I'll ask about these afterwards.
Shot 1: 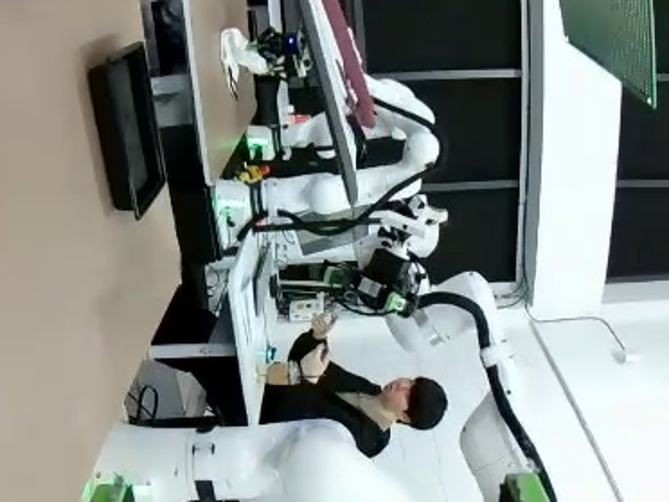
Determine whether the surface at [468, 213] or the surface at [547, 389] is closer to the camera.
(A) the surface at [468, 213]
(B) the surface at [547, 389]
B
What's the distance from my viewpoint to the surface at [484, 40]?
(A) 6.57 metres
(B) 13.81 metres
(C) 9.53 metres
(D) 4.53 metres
D
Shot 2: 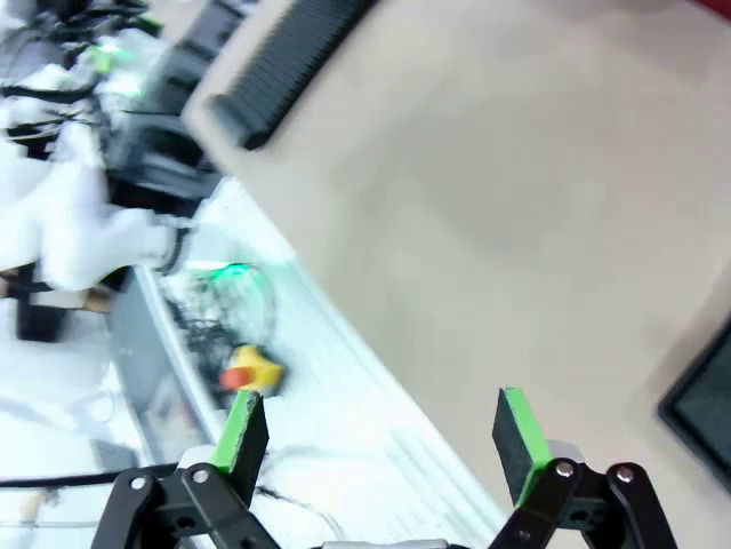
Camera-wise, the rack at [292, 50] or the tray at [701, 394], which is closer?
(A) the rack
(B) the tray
B
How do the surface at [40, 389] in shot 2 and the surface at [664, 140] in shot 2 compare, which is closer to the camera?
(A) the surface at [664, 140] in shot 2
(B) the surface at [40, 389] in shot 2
A
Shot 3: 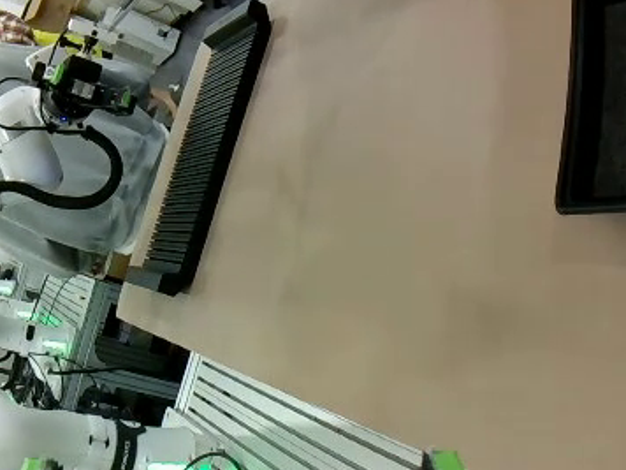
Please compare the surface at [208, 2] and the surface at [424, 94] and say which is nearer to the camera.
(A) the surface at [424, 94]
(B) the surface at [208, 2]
A
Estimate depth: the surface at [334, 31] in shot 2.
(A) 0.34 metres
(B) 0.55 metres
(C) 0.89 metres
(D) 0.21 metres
B
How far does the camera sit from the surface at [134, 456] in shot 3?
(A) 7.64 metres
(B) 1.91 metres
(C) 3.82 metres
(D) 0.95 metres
D
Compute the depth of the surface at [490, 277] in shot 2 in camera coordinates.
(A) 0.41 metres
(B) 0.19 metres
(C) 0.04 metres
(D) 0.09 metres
A
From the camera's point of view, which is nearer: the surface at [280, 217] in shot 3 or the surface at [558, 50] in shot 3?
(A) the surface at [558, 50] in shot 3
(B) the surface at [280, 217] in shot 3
A
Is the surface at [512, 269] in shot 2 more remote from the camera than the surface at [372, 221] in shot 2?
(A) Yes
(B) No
B
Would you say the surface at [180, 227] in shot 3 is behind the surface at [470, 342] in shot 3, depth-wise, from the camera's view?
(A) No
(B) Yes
B
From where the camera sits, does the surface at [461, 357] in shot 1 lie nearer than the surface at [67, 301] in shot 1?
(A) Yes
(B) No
B
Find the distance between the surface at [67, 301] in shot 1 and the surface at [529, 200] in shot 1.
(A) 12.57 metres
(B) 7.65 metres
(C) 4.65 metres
C
